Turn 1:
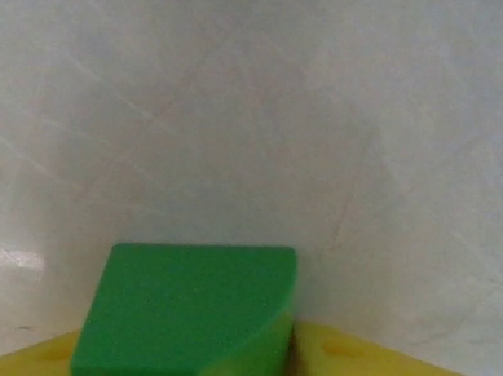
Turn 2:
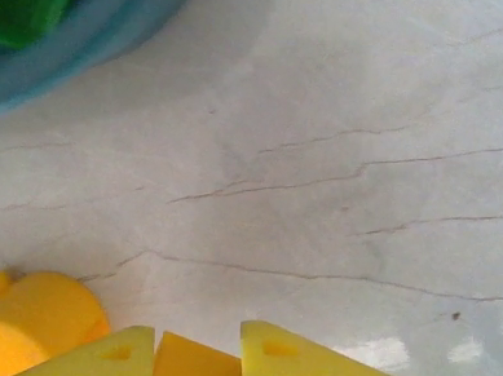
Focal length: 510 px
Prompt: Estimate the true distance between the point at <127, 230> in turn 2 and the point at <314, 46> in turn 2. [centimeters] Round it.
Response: 7 centimetres.

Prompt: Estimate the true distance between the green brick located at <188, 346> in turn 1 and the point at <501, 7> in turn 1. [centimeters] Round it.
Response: 6 centimetres.

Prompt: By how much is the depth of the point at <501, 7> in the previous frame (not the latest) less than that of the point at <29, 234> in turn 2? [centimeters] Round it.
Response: 7 centimetres.

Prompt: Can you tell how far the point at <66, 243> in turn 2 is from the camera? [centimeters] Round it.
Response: 14 centimetres.

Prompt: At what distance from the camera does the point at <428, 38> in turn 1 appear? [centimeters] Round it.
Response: 8 centimetres.

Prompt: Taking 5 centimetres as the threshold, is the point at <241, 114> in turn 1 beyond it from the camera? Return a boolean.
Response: True

